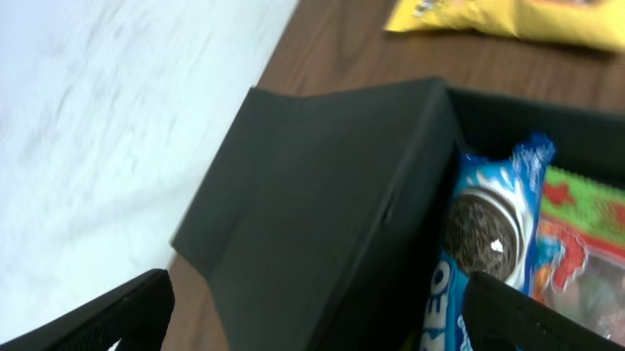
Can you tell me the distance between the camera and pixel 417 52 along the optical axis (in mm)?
273

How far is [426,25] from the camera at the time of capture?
0.249 metres

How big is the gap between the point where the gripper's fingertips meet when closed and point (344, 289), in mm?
68

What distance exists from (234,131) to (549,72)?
29.4 centimetres

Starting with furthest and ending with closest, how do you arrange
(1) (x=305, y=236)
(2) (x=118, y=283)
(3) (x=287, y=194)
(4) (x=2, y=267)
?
(2) (x=118, y=283)
(4) (x=2, y=267)
(3) (x=287, y=194)
(1) (x=305, y=236)

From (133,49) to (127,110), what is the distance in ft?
0.193

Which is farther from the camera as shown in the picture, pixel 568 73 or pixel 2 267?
pixel 2 267

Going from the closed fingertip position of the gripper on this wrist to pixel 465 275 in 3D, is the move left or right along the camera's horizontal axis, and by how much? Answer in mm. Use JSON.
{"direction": "right", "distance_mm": 71}

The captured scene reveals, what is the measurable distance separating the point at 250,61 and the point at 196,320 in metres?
0.295

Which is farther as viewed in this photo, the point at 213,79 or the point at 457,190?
the point at 213,79

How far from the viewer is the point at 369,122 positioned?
0.198 metres

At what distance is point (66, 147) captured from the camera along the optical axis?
0.930ft

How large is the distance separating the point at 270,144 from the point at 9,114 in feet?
0.701

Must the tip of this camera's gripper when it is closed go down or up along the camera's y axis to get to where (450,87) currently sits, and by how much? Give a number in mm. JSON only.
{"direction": "up", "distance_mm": 80}

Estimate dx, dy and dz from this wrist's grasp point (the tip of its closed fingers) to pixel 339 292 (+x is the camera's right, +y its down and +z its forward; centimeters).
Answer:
(1.3, 2.4, 6.2)

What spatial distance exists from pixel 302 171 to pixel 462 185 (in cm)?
12.2

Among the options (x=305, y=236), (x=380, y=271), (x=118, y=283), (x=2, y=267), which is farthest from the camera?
(x=118, y=283)

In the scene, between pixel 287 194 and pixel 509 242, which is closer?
pixel 509 242

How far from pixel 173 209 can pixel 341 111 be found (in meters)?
0.245

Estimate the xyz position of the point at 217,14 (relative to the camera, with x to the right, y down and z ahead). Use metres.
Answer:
(-0.109, -0.179, 0.348)

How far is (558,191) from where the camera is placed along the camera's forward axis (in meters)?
0.168

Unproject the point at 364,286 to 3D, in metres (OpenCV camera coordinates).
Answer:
(0.026, 0.057, 0.165)

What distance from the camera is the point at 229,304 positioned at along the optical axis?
0.237 meters

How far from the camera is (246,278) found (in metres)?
0.238

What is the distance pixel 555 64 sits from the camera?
0.213 metres

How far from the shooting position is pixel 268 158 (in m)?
0.319

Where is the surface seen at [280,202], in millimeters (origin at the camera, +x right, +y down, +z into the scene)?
(-28, 21, 253)
